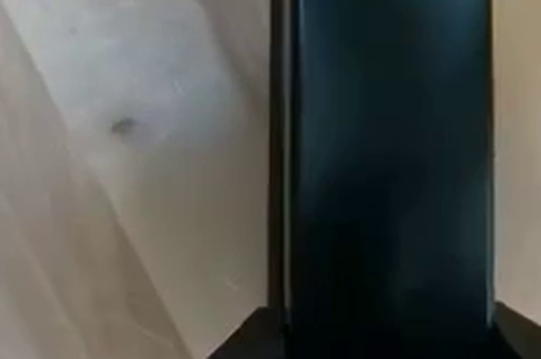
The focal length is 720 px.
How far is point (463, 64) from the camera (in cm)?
9.1
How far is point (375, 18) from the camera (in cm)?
9.0
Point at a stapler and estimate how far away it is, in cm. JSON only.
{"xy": [384, 141], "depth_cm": 9.0}
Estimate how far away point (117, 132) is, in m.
0.133
